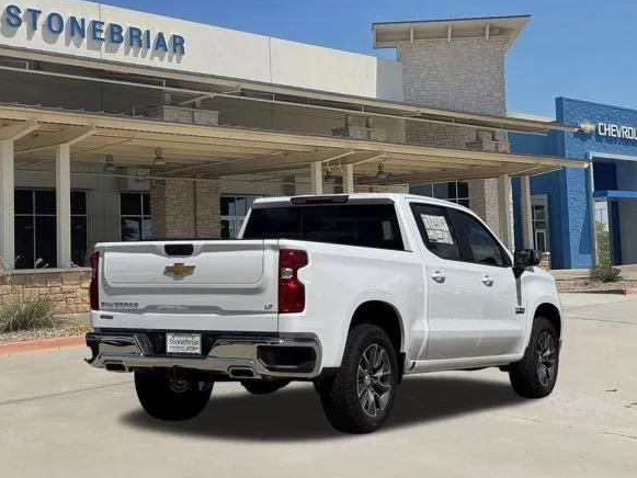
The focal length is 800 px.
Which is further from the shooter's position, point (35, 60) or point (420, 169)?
point (420, 169)

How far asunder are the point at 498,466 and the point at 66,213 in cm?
1369

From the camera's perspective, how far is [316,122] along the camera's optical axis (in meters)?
29.3

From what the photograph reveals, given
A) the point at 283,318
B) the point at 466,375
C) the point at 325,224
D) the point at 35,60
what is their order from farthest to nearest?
the point at 35,60, the point at 466,375, the point at 325,224, the point at 283,318

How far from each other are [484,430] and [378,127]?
24773 millimetres

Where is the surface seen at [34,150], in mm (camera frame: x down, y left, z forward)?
(-2070, 6659, 18828)

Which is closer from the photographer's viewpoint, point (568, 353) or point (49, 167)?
point (568, 353)

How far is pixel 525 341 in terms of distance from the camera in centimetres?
804

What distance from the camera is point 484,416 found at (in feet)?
23.5

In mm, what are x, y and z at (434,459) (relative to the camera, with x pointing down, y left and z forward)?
(1551, -816, 5612)

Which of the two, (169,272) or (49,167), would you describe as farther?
(49,167)

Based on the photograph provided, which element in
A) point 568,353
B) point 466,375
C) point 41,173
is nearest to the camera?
point 466,375

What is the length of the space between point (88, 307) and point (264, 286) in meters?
12.5

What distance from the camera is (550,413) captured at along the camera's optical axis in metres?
7.31

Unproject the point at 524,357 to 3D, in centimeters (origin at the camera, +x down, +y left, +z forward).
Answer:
(119, -206, 800)

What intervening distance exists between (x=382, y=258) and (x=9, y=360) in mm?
7243

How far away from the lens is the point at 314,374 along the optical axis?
5.83 meters

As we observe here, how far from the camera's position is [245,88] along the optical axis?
73.4 feet

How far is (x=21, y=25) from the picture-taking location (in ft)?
70.3

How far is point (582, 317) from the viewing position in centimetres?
1629

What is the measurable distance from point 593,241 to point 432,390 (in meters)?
26.4

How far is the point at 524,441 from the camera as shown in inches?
244

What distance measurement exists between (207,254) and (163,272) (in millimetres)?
448
